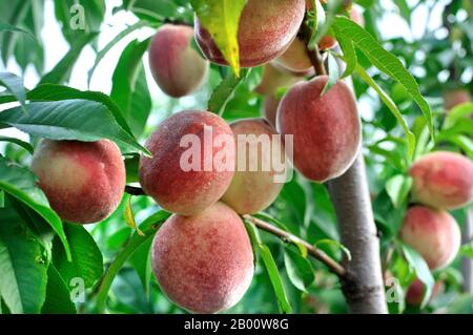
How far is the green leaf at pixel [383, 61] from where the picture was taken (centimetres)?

63.7 centimetres

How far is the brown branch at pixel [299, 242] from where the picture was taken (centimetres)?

74.6 centimetres

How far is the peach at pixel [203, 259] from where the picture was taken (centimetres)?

65.8 centimetres

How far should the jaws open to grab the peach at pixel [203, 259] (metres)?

0.068 metres

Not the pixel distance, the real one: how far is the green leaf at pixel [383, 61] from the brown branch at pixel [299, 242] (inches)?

6.6 inches

